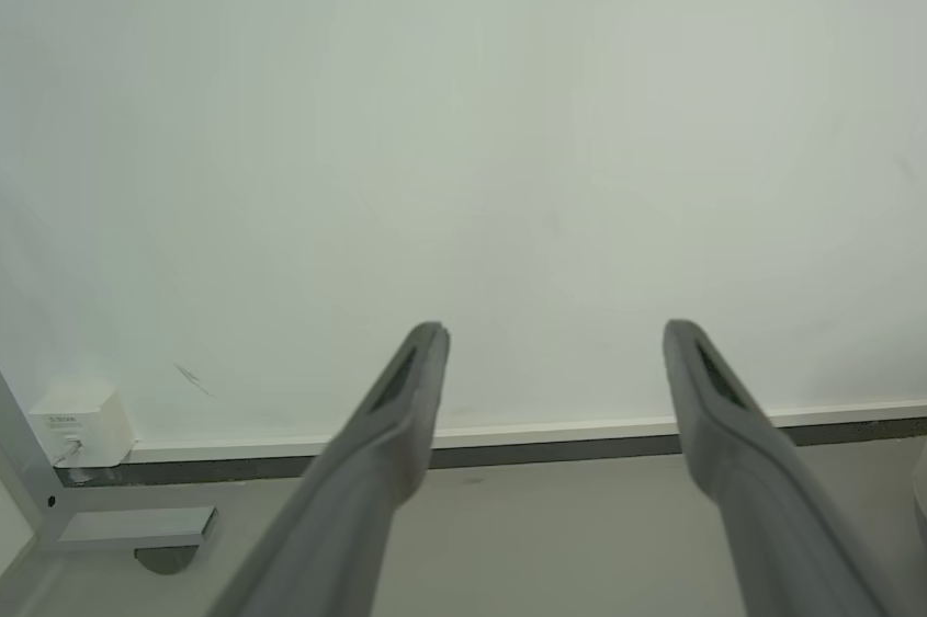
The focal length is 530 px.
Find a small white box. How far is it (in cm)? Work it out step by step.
Location: (76, 418)
Endpoints: (65, 386), (97, 466)
Size in pixels = sqrt((97 - 65)^2 + (466 - 386)^2) = 86 px
Actual size ≈ 11.1 cm
Depth = focal length * actual size / size in pixels = 530 * 11.1 / 86 = 68.4 cm
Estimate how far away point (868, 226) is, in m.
0.67
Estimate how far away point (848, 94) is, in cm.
59.6
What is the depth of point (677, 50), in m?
0.56
